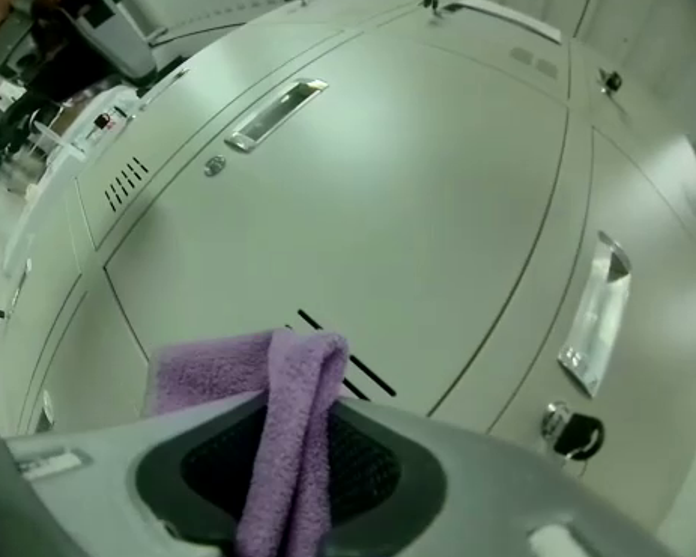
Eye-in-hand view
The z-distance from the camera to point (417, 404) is eleven centimetres.
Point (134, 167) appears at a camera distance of seventeen centimetres.
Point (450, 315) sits twelve centimetres from the camera.
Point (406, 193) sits fourteen centimetres from the camera.
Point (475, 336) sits eleven centimetres from the camera.
